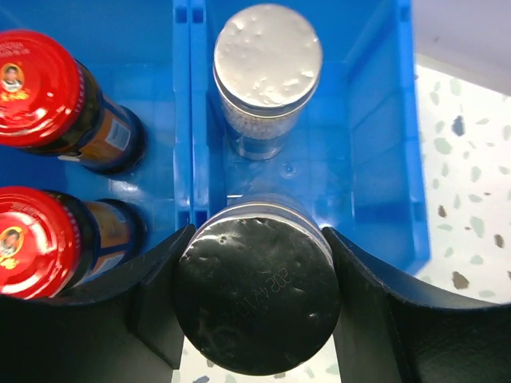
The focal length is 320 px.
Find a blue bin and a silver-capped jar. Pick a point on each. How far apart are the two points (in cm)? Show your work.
Blue bin: pixel (348, 161), depth ≈ 31.3 cm
Silver-capped jar: pixel (268, 52), depth ≈ 16.0 cm
Gap in the image plane ≈ 9.2 cm
Depth gap = 31.3 - 16.0 = 15.3 cm
Straight-line distance = √(gap in the image plane² + depth gap²) = √(9.2² + 15.3²) = 17.9 cm
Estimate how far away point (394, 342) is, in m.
0.06
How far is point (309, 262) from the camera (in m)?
0.10
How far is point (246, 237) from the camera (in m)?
0.10
